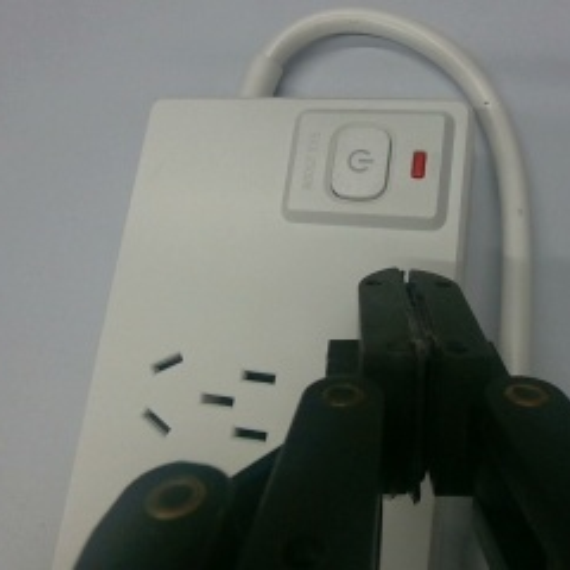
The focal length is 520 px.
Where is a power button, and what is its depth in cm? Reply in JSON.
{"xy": [359, 169], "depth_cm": 12.0}
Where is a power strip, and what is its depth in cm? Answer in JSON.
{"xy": [300, 193], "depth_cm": 12.2}
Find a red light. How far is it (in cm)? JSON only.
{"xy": [419, 160], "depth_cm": 11.7}
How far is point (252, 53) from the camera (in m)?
0.165
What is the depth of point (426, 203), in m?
0.115
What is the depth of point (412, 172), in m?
0.117
